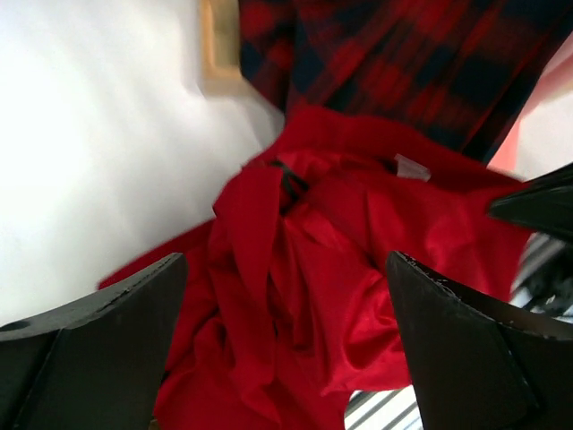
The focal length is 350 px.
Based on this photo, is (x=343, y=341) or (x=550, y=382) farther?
(x=343, y=341)

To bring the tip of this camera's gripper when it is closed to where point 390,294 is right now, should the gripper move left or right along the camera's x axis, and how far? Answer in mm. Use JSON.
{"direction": "right", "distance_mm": 43}

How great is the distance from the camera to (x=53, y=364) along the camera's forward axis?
0.06 metres

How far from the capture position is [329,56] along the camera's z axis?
37.2cm

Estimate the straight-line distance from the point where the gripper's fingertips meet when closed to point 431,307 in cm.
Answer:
6.7

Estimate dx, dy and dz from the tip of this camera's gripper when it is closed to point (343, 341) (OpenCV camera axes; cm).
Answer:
(3.6, 6.5, 7.3)

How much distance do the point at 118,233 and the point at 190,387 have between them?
0.22 metres

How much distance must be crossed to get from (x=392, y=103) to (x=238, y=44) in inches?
8.78

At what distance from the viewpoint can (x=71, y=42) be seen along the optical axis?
1.512ft

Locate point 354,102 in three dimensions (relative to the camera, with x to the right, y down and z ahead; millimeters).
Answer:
(73, -132, 395)

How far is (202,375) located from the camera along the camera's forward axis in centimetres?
30.8

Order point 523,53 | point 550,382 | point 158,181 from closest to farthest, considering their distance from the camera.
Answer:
1. point 550,382
2. point 523,53
3. point 158,181

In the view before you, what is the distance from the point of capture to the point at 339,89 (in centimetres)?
38.9

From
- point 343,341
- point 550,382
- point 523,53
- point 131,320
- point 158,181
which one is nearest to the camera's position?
point 550,382

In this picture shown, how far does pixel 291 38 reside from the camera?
425 millimetres

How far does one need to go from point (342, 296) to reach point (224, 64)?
0.36m

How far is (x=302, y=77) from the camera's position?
0.40 m

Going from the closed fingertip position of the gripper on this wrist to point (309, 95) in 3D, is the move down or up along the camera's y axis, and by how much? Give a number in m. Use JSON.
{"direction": "up", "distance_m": 0.160}

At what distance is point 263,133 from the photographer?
487 mm

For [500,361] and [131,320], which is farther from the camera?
[131,320]

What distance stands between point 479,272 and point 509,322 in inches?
7.13

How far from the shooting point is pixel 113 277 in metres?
0.39

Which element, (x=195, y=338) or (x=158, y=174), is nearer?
(x=195, y=338)

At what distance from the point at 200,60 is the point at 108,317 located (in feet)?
1.59

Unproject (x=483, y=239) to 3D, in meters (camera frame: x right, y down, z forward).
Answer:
(0.133, 0.017, 0.234)

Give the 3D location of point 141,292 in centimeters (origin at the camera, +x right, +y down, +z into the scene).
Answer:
(-4.5, 2.3, 10.1)

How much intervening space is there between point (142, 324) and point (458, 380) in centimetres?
9.0
